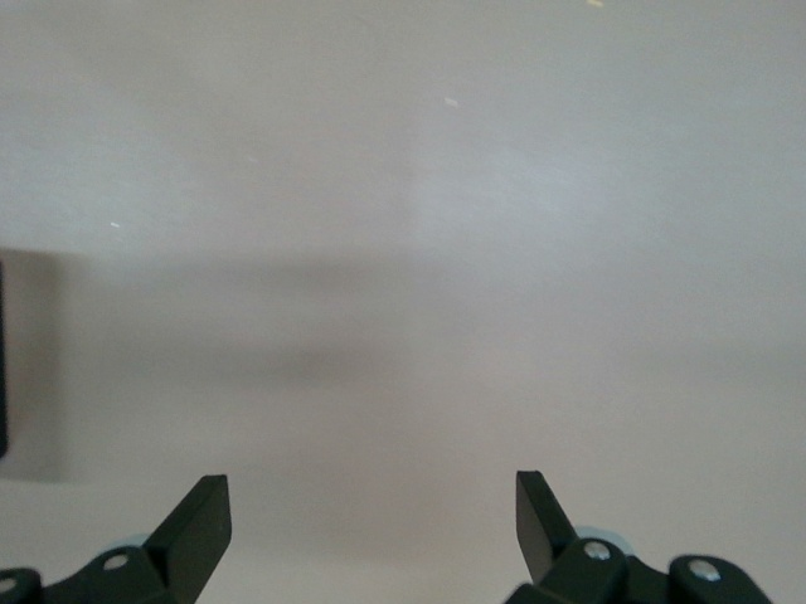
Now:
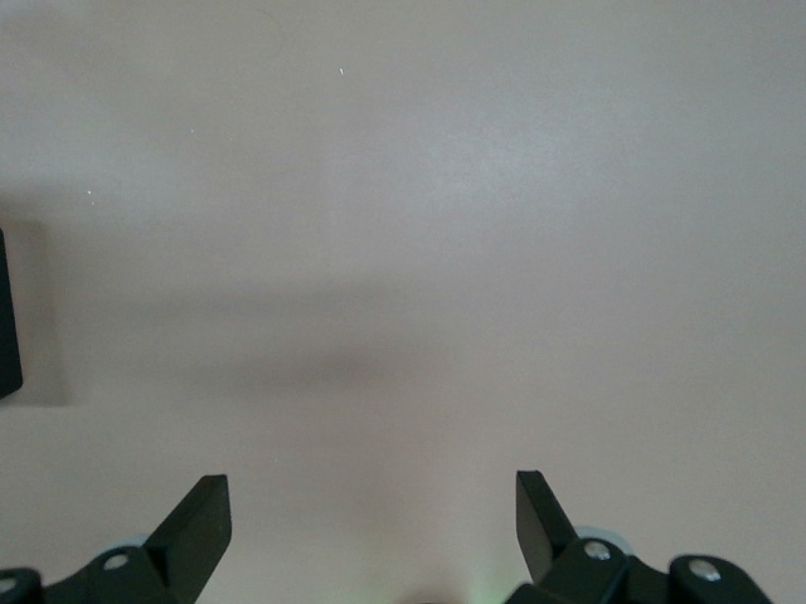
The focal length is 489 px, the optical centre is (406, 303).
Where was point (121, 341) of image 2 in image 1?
[138, 410]
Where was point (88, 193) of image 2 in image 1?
[114, 225]
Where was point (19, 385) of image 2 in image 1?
[5, 450]
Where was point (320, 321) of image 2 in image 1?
[392, 409]
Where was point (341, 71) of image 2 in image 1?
[455, 100]
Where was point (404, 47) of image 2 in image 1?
[539, 77]
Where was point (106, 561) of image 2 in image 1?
on the gripper
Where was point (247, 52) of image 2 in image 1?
[335, 66]
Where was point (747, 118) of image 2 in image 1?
out of view
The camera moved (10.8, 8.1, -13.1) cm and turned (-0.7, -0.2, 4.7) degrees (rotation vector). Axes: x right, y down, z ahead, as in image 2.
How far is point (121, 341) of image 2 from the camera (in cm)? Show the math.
In image 1: (138, 410)
Lens distortion: small
With the camera's turn undone = (138, 410) rotated by (0.7, 0.2, -4.7) degrees = (150, 425)
Parallax in y = 425 − 341 = 84 px
Pixels from centre = 425 − 303 = 122 px
Depth = (focal length × move down − pixels from centre × move ahead) ÷ parallax = (489 × 8.1 − 122 × (-13.1)) ÷ 84 = (3960.9 − (-1598.2)) ÷ 84 = 5559.1 ÷ 84 = 66.2 cm
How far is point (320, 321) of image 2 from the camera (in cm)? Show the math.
In image 1: (392, 409)
Lens distortion: small
With the camera's turn undone = (392, 409) rotated by (0.7, 0.2, -4.7) degrees = (402, 403)
Parallax in x = 402 − 320 = 82 px
Pixels from centre = 402 − 406 = -4 px
Depth = (focal length × move right − pixels from centre × move ahead) ÷ parallax = (489 × 10.8 − (-4) × (-13.1)) ÷ 82 = (5281.2 − 52.4) ÷ 82 = 5228.8 ÷ 82 = 63.8 cm
